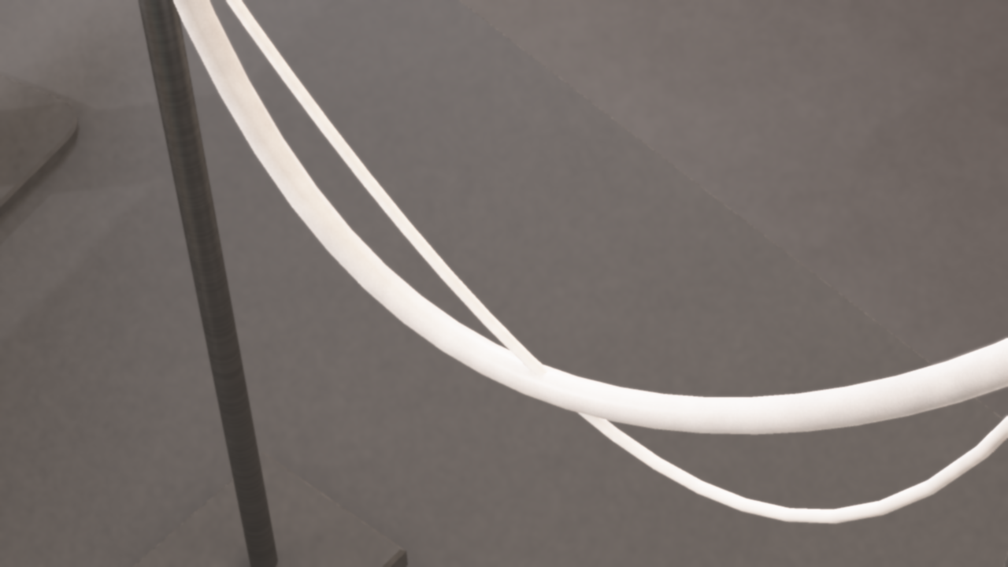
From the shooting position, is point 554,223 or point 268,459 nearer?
point 268,459

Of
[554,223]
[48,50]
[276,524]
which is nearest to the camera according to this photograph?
[276,524]

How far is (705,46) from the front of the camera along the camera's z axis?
2.21 meters

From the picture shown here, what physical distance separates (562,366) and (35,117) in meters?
0.35

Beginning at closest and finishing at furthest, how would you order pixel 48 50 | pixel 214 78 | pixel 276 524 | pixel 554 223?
pixel 214 78 → pixel 276 524 → pixel 554 223 → pixel 48 50

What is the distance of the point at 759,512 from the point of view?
640mm

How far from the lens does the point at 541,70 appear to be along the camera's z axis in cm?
119.9

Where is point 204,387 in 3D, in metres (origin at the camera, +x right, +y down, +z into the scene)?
(-0.152, 0.053, 1.041)

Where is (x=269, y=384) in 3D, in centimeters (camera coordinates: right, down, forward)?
(-11.9, 5.1, 104.1)

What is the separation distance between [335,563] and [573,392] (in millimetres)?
310

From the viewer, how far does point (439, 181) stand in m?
1.14

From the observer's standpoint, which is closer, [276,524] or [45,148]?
[276,524]

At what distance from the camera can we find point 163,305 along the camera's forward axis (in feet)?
3.54

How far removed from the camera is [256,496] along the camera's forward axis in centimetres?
90.3

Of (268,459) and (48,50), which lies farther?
(48,50)

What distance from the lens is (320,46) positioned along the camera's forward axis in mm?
1218

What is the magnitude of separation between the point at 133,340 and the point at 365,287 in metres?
0.38

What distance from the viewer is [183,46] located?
71.8 centimetres

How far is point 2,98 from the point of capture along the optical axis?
3.867ft

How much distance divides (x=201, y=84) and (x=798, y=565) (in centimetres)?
46.7

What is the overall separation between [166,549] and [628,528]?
218 mm

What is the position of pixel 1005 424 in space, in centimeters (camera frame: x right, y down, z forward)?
(13.1, 3.7, 53.7)

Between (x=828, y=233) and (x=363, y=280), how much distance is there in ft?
4.43
